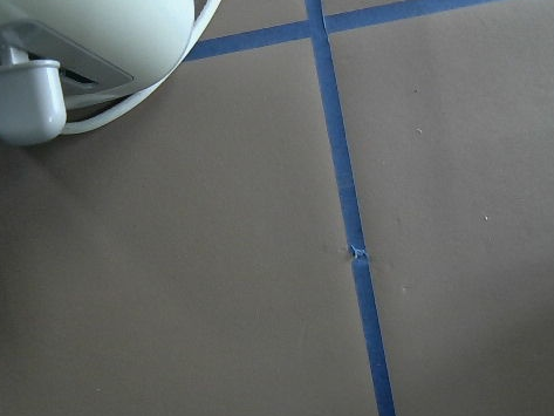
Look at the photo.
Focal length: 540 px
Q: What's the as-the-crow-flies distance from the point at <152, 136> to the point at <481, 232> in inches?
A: about 7.9 in
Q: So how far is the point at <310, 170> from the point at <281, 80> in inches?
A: about 2.1 in
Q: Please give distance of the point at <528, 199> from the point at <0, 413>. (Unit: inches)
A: about 13.4 in
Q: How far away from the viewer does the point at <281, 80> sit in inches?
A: about 12.4 in
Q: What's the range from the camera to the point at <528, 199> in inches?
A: about 12.2 in
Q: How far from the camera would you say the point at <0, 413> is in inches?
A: about 13.1 in
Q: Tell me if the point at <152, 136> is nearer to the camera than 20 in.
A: yes
